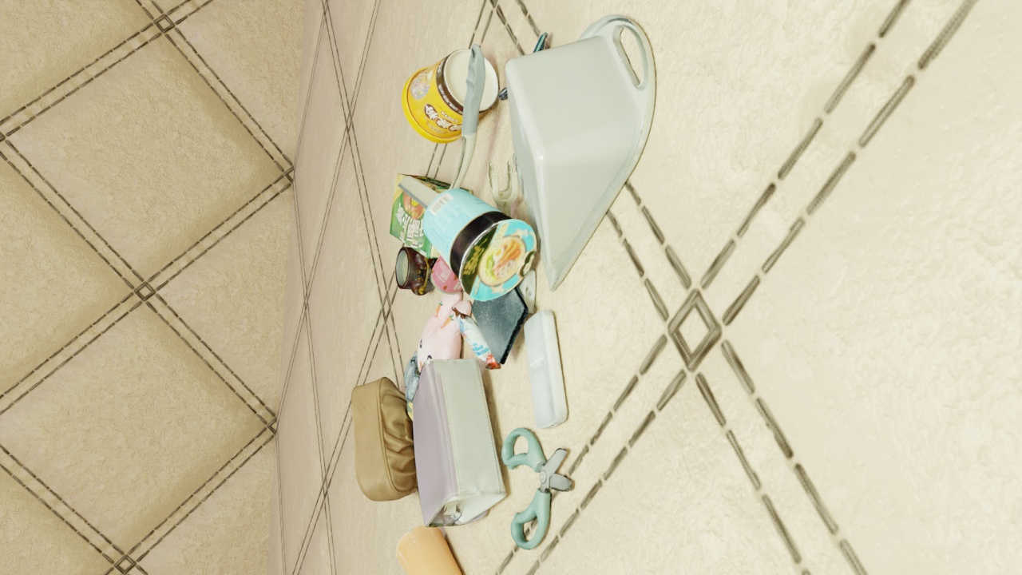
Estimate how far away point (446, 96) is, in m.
1.032
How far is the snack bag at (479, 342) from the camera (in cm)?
100.7
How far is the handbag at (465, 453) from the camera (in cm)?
101.2
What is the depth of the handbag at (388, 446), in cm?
125.1
